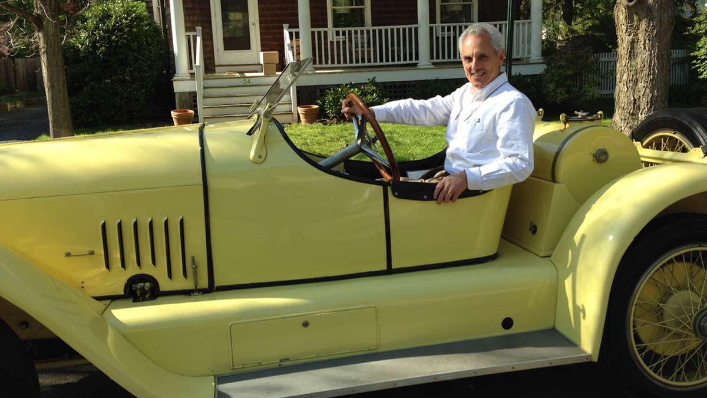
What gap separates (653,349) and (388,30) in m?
12.6

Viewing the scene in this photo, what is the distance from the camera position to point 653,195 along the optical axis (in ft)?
9.91

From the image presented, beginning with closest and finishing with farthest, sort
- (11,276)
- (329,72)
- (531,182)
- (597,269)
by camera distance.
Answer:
(11,276) → (597,269) → (531,182) → (329,72)

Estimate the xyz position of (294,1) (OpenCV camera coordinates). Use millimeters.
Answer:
(-1586, -5287, 16203)

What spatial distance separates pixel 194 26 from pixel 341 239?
1420 cm

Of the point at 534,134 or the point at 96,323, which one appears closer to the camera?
the point at 96,323

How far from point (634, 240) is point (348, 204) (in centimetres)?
148

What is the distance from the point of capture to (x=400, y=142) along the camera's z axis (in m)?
9.30

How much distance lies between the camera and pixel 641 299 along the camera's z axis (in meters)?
3.13

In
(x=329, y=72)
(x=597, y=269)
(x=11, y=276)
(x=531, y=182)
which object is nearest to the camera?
(x=11, y=276)

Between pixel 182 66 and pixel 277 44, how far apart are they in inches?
134

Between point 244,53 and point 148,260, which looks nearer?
point 148,260

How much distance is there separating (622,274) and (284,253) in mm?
1693

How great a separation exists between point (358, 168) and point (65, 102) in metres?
7.66

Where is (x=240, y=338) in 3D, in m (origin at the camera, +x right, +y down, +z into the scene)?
(-0.52, 0.65, 2.80)

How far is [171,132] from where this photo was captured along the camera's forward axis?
3.33 m

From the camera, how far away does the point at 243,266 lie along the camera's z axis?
9.76ft

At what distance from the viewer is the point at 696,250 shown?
311 cm

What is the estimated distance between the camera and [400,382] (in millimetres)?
2719

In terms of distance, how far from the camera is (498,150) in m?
3.26

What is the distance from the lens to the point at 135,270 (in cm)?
289

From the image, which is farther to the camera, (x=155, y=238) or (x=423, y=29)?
(x=423, y=29)

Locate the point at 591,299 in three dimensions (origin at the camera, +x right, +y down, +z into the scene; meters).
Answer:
(1.16, 0.49, 2.96)
